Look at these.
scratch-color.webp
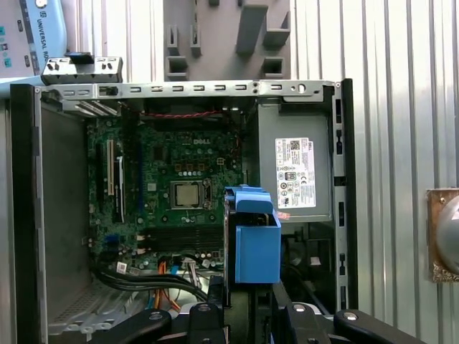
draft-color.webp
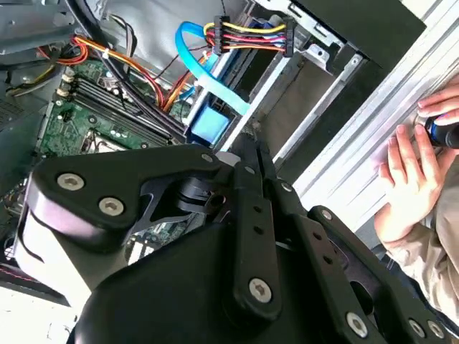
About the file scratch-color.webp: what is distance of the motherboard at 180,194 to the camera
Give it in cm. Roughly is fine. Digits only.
44
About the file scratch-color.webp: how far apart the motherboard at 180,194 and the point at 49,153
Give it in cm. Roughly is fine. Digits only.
18
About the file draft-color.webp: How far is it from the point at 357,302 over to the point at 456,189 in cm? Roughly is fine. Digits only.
59
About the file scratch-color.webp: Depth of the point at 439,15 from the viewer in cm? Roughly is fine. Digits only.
48
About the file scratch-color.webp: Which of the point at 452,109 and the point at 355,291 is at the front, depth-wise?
point at 355,291
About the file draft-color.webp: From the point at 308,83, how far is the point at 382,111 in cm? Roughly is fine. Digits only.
17
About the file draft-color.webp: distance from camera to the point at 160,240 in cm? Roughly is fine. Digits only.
49
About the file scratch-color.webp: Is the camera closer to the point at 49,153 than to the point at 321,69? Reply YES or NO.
YES
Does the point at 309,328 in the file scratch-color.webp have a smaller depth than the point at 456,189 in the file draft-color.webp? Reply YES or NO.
YES
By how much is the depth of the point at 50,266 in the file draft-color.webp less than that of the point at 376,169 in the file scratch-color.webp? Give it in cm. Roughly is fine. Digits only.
40
